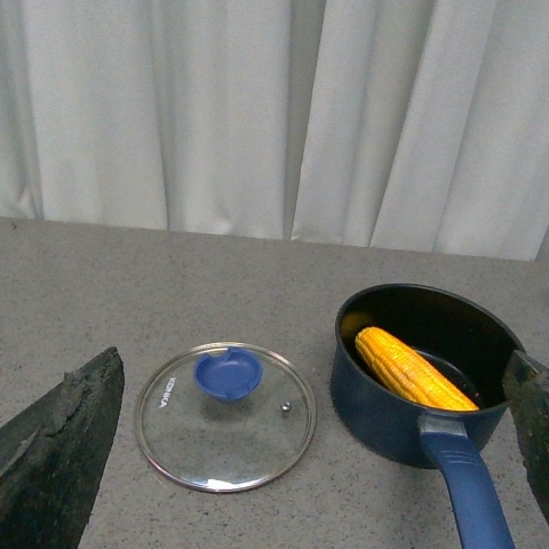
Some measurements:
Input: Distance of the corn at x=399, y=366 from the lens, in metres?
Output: approximately 0.410m
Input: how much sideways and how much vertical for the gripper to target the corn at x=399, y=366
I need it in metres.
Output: 0.108m to the right and 0.204m down
